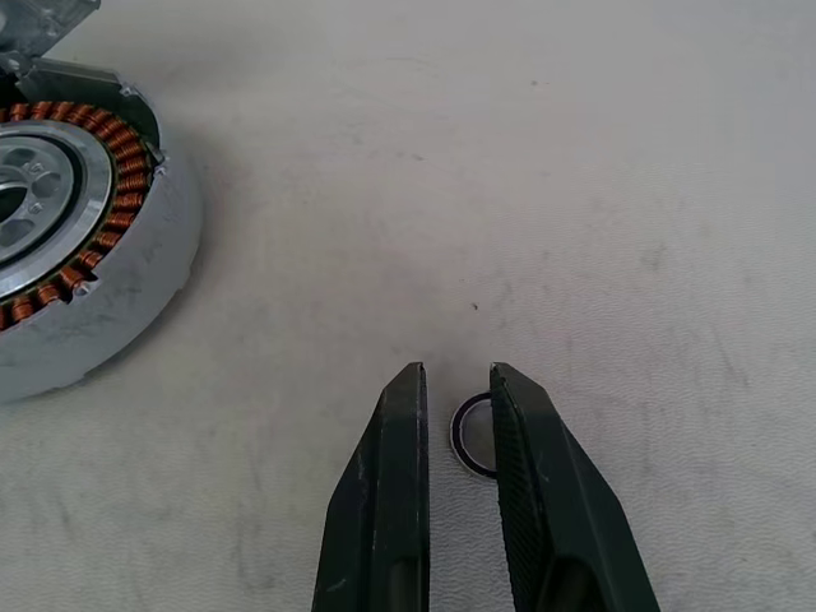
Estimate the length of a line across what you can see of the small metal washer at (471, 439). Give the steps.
Actual size ≈ 1.6 cm
Endpoints: (469, 398), (474, 471)
Size in pixels = √((474 − 469)² + (471 − 398)²) = 73 px
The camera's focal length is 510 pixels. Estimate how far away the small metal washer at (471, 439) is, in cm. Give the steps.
Depth = focal length × actual size / size in pixels = 510 × 1.6 / 73 = 11.2 cm
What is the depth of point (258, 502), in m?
0.10
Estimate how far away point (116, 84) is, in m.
0.13
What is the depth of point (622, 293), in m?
0.13
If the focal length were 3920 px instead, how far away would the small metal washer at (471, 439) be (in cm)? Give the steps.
Depth = focal length × actual size / size in pixels = 3920 × 1.6 / 73 = 85.9 cm
